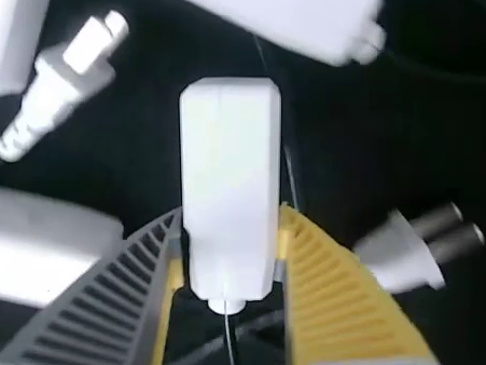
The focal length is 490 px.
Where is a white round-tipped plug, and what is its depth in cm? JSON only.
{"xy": [61, 93], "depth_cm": 12.4}
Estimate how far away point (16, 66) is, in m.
0.12
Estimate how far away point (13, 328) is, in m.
0.18
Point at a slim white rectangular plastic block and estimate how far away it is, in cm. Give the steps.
Location: (230, 137)
Edge pixels: (230, 77), (230, 314)
Apparent size = 314 - 77 = 237 px
Actual size: about 5.9 cm
Depth = focal length * actual size / apparent size = 490 * 5.9 / 237 = 12.2 cm
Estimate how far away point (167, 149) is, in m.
0.15
